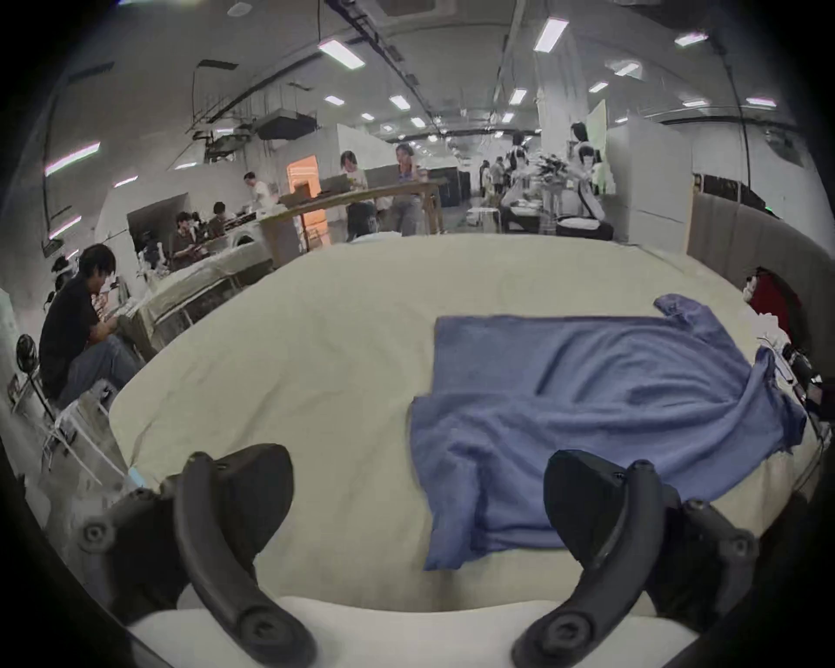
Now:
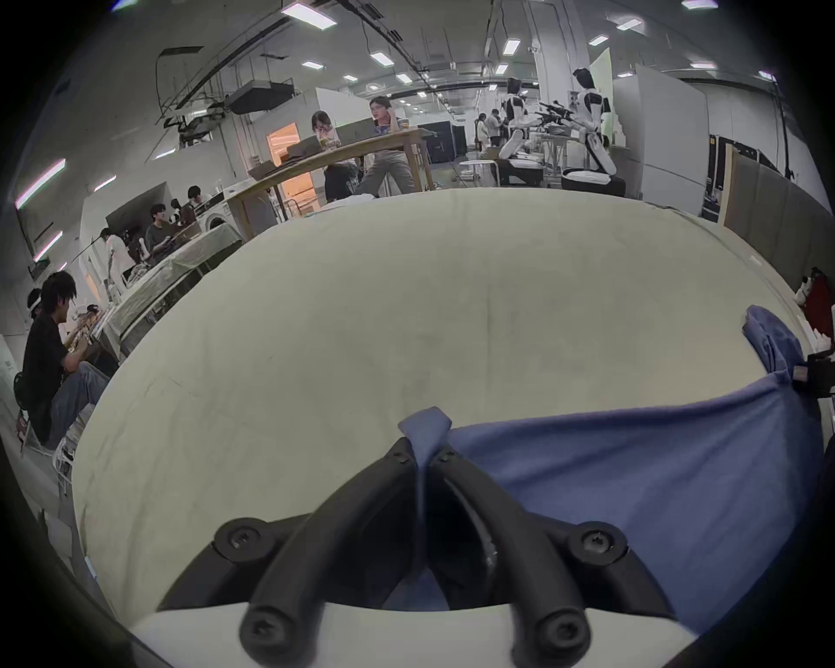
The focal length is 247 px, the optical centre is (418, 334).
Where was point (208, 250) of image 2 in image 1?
[244, 262]
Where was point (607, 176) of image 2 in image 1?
[596, 222]
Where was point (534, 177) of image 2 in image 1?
[532, 224]
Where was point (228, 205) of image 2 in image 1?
[260, 225]
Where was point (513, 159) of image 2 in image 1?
[514, 207]
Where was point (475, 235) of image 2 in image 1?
[487, 263]
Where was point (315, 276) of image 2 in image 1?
[391, 278]
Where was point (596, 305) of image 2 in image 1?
[552, 292]
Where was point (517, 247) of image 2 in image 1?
[512, 269]
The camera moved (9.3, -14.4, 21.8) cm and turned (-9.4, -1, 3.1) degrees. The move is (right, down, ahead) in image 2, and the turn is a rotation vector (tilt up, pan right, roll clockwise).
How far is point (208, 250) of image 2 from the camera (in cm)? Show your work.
Match in image 1: (244, 262)
Lens distortion: too large to triangulate
Depth ≈ 119.5 cm
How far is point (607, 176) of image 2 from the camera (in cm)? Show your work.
Match in image 1: (596, 222)
Lens distortion: too large to triangulate
Depth ≈ 167.9 cm
